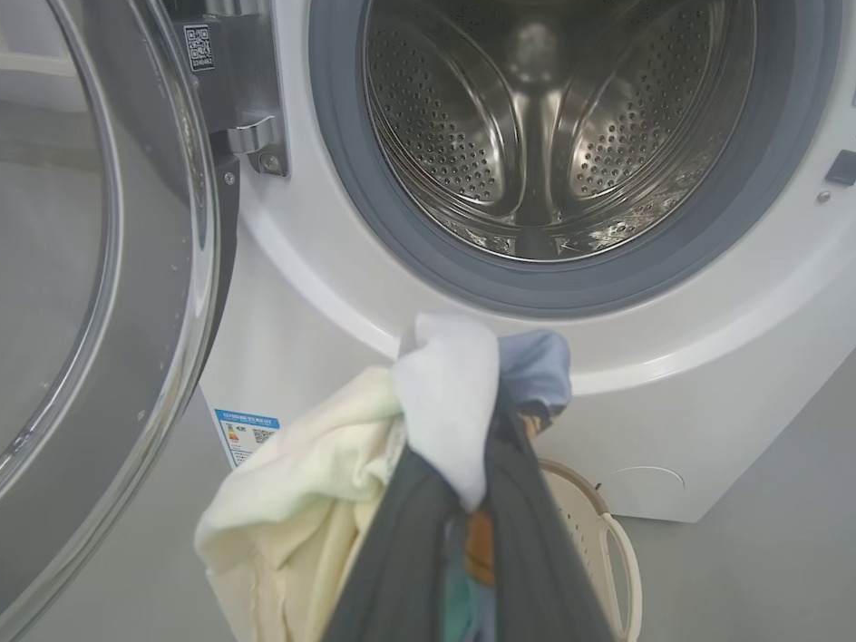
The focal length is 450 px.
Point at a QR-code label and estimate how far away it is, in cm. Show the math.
Location: (199, 46)
Endpoints: (195, 25), (202, 68)
Span in pixels = √((202 - 195)² + (68 - 25)²) = 44 px
Physical span ≈ 2.0 cm
Depth = focal length · physical span / span in pixels = 450 · 2.0 / 44 = 20.5 cm
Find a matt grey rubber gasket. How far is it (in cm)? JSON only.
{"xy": [586, 286], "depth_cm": 35.7}
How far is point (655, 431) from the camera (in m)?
0.431
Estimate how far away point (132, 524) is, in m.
0.453
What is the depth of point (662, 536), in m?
0.534
